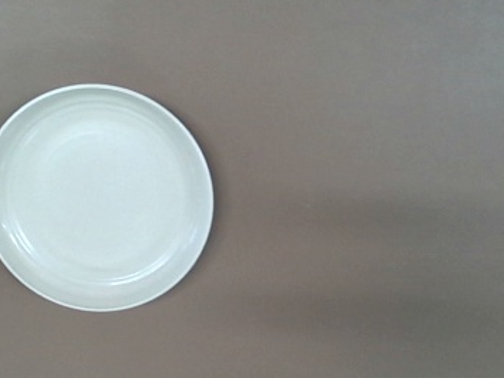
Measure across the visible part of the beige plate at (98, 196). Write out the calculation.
Real size ≈ 19.9 cm
Opposite edges: (96, 85), (96, 311)
Size in the image = 311 - 85 = 226 px
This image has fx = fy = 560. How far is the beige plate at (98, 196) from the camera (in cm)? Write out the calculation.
Depth = focal length × real size / size in the image = 560 × 19.9 / 226 = 49.3 cm
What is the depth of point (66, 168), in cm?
48.4
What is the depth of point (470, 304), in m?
0.523
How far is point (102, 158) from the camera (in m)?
0.481
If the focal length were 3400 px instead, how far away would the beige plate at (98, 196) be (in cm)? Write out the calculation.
Depth = focal length × real size / size in the image = 3400 × 19.9 / 226 = 299.4 cm
